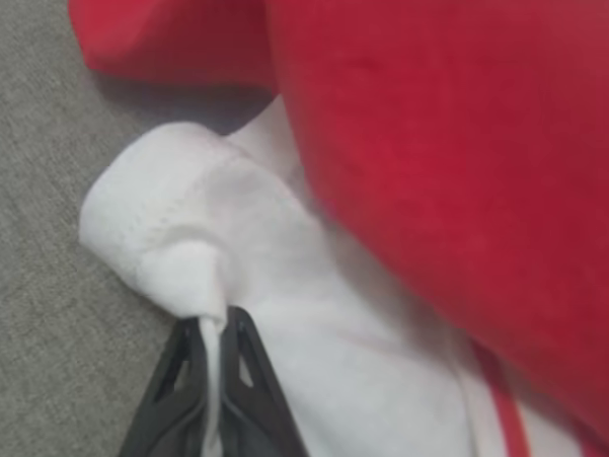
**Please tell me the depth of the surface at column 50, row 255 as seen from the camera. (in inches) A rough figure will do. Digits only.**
4

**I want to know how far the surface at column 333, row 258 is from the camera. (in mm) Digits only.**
105

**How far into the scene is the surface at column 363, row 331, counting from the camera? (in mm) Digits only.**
101

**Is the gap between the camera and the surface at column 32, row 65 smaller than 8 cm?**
nope

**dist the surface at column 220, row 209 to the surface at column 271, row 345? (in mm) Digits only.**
29

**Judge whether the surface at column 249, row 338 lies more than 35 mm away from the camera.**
yep

